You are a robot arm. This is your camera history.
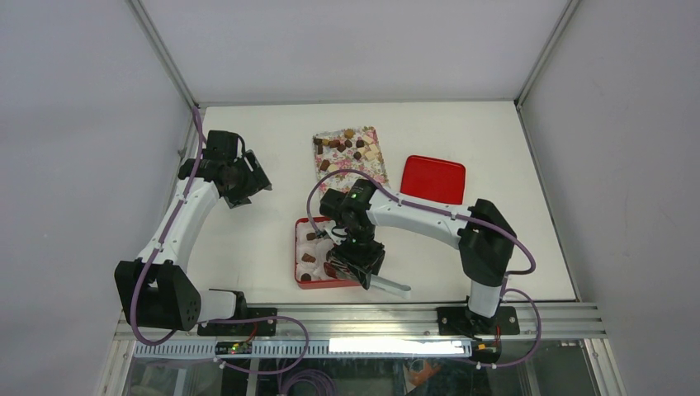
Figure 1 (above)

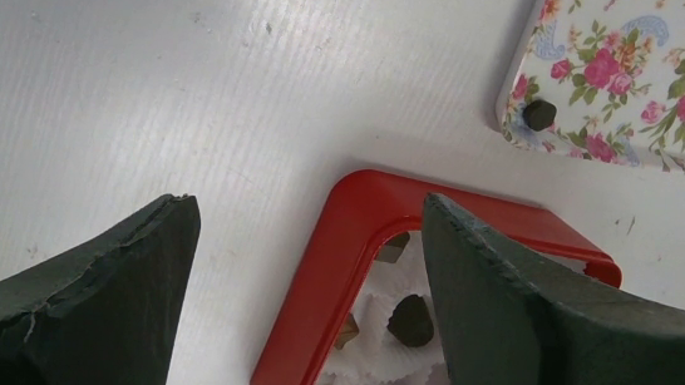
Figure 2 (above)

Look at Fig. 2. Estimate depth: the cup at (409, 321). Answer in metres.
around 0.349m
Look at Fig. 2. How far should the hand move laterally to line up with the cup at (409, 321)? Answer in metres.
right 0.064m
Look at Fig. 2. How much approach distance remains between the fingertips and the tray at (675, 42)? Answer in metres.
around 0.183m
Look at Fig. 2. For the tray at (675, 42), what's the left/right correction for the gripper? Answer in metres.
right 0.231m
